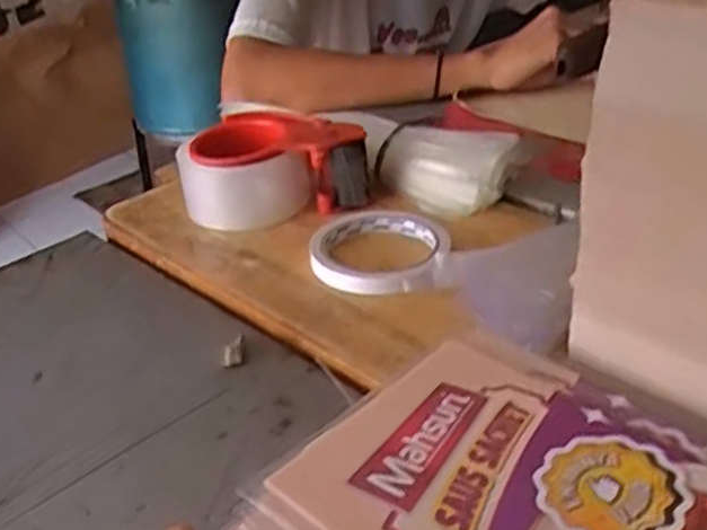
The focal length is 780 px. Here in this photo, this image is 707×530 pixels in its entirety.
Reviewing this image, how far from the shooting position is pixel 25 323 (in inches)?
20.48

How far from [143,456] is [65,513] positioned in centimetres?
4.8

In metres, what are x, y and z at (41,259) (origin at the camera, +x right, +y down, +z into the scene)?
(-0.240, -0.004, 0.588)

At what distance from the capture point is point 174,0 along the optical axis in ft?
6.33

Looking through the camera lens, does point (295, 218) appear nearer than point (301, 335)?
No

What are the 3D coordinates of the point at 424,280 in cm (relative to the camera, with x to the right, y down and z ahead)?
(4.5, 1.0, 49.9)

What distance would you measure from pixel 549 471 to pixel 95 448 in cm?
23.8

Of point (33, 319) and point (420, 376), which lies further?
point (33, 319)

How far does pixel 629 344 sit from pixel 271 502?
0.569ft

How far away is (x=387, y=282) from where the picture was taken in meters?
0.50

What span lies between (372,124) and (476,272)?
0.20 meters

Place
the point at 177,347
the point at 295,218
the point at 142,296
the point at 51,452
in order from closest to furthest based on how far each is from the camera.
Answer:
the point at 51,452 → the point at 177,347 → the point at 142,296 → the point at 295,218

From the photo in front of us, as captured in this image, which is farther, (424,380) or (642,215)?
(424,380)

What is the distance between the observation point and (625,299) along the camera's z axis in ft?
1.15

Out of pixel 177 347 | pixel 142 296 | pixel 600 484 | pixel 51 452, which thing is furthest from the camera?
pixel 142 296

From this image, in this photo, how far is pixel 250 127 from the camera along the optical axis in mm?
623

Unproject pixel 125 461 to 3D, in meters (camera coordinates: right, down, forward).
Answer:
(-0.120, 0.103, 0.404)

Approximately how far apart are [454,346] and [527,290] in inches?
2.84

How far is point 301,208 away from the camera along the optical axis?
628mm

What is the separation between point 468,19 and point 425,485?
944 mm

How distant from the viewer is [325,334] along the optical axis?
0.48 m

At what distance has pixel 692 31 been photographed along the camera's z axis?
28.9cm

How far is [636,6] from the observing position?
29.7cm
